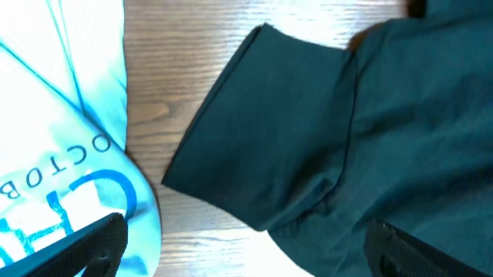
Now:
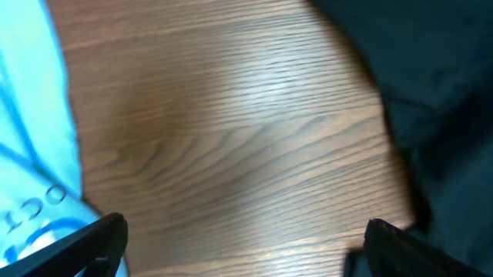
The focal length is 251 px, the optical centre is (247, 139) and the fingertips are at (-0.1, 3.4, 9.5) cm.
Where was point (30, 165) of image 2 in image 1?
[79, 110]
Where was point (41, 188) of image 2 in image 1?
[88, 135]
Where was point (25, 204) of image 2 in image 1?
[71, 148]
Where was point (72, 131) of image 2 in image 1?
[123, 77]
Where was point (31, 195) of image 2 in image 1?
[77, 142]
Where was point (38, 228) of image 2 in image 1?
[81, 176]
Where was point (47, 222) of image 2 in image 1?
[89, 172]
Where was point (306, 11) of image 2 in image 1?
out of view
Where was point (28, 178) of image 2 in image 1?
[76, 122]
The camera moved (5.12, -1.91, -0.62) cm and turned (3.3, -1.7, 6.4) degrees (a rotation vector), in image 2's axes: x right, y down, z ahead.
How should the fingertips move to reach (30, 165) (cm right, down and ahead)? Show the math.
Same point in image 1: (79, 110)
Lens distortion: small
Corrected for the turn = (79, 110) rotated by (-3.3, 1.7, -6.4) degrees = (89, 143)
Parallax in x = 89 - 30 = 59 px
Pixels from centre = 89 - 247 = -158 px
Depth = (focal length · move right - pixels from centre · move ahead) / parallax = (251 · 5.12 - (-158) · (-0.62)) / 59 = (1285.12 - 97.96) / 59 = 1187.16 / 59 = 20.1 cm
Right of the camera ≈ -17.6 cm
Down from the camera ≈ 2.1 cm
Offset = (right, down, depth) - fingertips = (-17.6, 2.1, 20.1) - (-0.1, 3.4, 9.5) = (-17.5, -1.3, 10.6) cm
Between the fingers? no
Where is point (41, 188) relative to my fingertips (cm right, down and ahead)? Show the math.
Same point in image 1: (88, 135)
Lens distortion: small
Corrected for the turn = (88, 135) rotated by (-3.3, 1.7, -6.4) degrees = (99, 166)
Parallax in x = 99 - 41 = 58 px
Pixels from centre = 99 - 247 = -148 px
Depth = (focal length · move right - pixels from centre · move ahead) / parallax = (251 · 5.12 - (-148) · (-0.62)) / 58 = (1285.12 - 91.76) / 58 = 1193.36 / 58 = 20.6 cm
Right of the camera ≈ -17.1 cm
Down from the camera ≈ 4.1 cm
Offset = (right, down, depth) - fingertips = (-17.1, 4.1, 20.6) - (-0.1, 3.4, 9.5) = (-17.0, 0.7, 11.1) cm
Between the fingers? no
